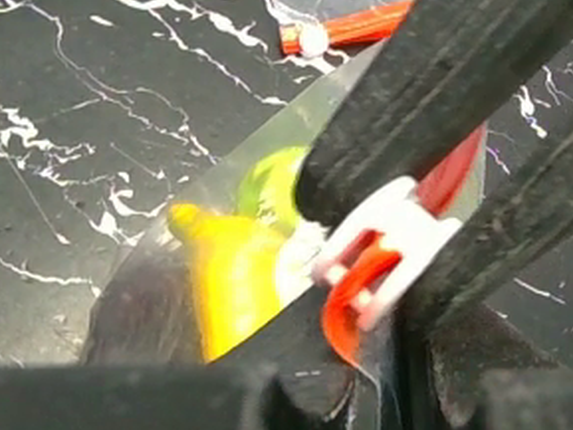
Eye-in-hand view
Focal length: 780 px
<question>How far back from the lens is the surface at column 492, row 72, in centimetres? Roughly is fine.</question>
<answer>That's 8 centimetres.</answer>
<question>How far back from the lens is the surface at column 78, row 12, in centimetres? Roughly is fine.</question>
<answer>That's 40 centimetres.</answer>
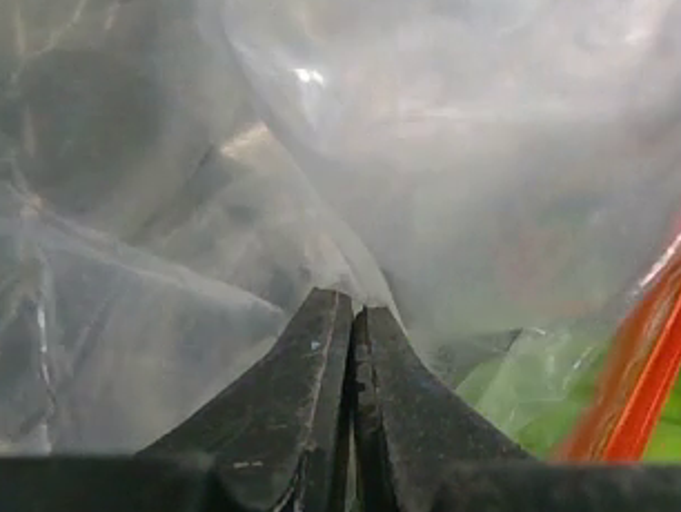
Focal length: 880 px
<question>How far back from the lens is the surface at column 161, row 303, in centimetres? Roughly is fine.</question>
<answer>That's 15 centimetres.</answer>
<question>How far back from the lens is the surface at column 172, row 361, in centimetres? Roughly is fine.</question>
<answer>That's 15 centimetres.</answer>
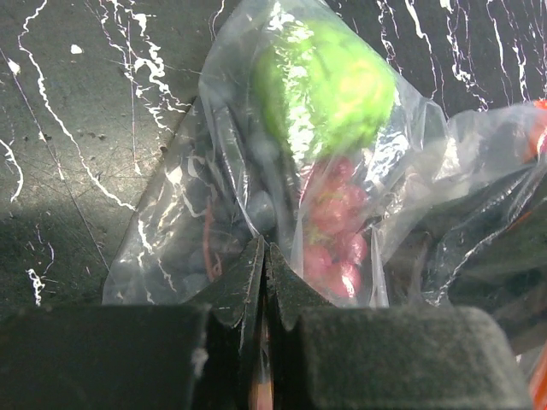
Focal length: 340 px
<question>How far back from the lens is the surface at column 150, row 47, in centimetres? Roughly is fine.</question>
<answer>That's 17 centimetres.</answer>
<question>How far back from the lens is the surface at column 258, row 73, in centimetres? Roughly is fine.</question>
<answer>That's 16 centimetres.</answer>
